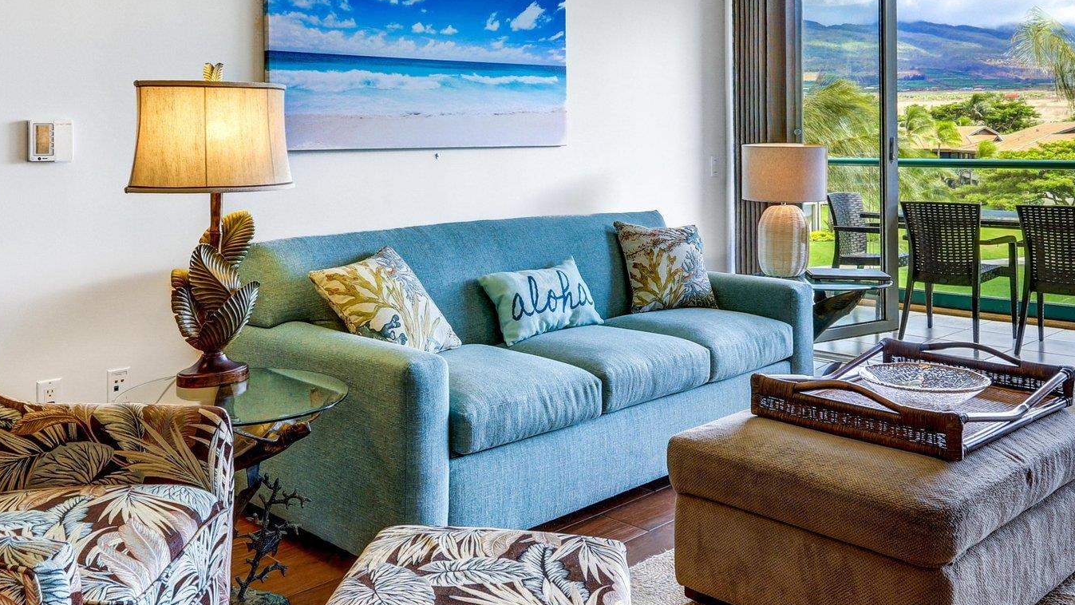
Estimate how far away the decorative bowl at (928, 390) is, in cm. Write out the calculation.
Edges: (856, 371), (989, 386)
Physical size ~ 34.8 cm
Size in pixels = sqrt((989 - 856)**2 + (386 - 371)**2) = 134 px
Focal length ~ 1090 px
Depth = focal length * physical size / size in pixels = 1090 * 34.8 / 134 = 283.1 cm
